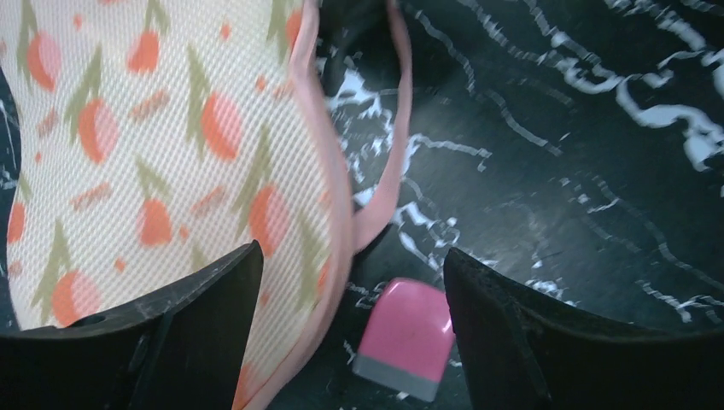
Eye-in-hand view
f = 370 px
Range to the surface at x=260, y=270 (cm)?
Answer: About 14.9 cm.
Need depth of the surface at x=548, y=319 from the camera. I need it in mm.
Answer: The depth is 75 mm.
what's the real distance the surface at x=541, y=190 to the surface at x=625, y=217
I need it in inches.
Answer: Close to 1.8 in.
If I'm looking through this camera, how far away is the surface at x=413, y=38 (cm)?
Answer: It's 21.6 cm away.
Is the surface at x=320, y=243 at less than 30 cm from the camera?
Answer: yes
